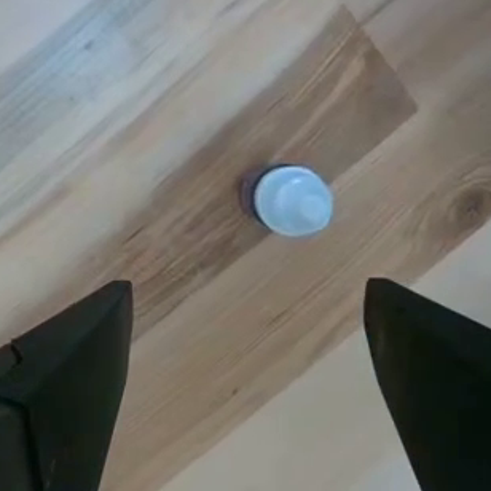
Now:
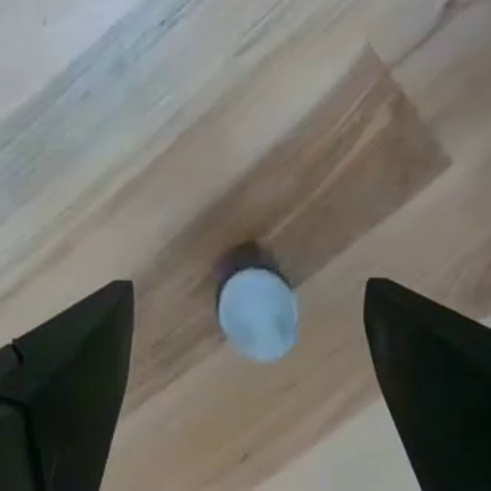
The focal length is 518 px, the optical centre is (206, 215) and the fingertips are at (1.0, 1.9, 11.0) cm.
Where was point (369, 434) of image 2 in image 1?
[349, 366]
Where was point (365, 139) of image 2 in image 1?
[342, 86]
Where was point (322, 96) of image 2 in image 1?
[303, 48]
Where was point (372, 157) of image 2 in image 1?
[348, 102]
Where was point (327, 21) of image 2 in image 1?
out of view
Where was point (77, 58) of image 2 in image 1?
[78, 12]
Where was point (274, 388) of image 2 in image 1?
[265, 318]
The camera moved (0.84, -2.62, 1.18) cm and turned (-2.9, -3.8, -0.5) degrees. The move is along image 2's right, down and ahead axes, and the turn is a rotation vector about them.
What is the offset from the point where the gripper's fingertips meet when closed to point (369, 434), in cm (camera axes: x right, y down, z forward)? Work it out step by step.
Same point in image 1: (349, 366)
Lens distortion: small
With the camera's turn undone = (349, 366) rotated by (2.9, 3.8, 0.5) degrees = (383, 342)
Shift in y = 342 − 434 = -92 px
Pixels from centre = 342 − 215 = 127 px
Depth = (focal length × move down − pixels from centre × move ahead) / shift = (518 × (-2.62) − 127 × 1.18) / (-92) = (-1357.16 − 149.86) / (-92) = -1507.02 / (-92) = 16.4 cm
Right of the camera = (x − centre x) × depth / focal length = (369 − 206) × 16.4 / 518 = 5.2 cm
Down from the camera = (y − centre y) × depth / focal length = (434 − 215) × 16.4 / 518 = 6.9 cm
Offset = (right, down, depth) − fingertips = (5.2, 6.9, 16.4) − (1.0, 1.9, 11.0) = (4.2, 5.0, 5.4) cm
Between the fingers? no
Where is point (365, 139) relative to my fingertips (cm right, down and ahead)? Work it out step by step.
Same point in image 1: (342, 86)
Lens distortion: small
With the camera's turn undone = (342, 86) rotated by (2.9, 3.8, 0.5) degrees = (383, 56)
Shift in y = 56 − 139 = -83 px
Pixels from centre = 56 − 215 = -159 px
Depth = (focal length × move down − pixels from centre × move ahead) / shift = (518 × (-2.62) − (-159) × 1.18) / (-83) = (-1357.16 − (-187.62)) / (-83) = -1169.54 / (-83) = 14.1 cm
Right of the camera = (x − centre x) × depth / focal length = (365 − 206) × 14.1 / 518 = 4.3 cm
Down from the camera = (y − centre y) × depth / focal length = (139 − 215) × 14.1 / 518 = -2.1 cm
Offset = (right, down, depth) − fingertips = (4.3, -2.1, 14.1) − (1.0, 1.9, 11.0) = (3.3, -4.0, 3.1) cm
Between the fingers? no
